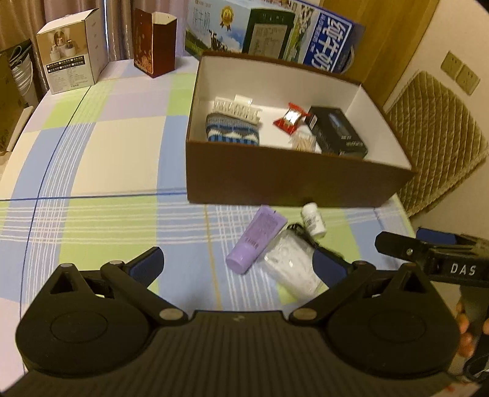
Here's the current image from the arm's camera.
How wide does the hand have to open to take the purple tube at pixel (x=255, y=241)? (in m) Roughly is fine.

0.03 m.

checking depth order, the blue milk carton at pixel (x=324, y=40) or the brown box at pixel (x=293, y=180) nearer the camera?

The brown box.

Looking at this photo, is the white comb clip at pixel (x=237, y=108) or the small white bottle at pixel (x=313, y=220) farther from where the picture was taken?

The white comb clip.

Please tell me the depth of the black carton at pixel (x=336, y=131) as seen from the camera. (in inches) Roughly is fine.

15 in.

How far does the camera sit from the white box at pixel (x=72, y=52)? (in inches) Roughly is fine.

13 in.

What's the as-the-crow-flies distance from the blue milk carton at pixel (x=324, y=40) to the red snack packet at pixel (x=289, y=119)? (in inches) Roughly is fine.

10 in.

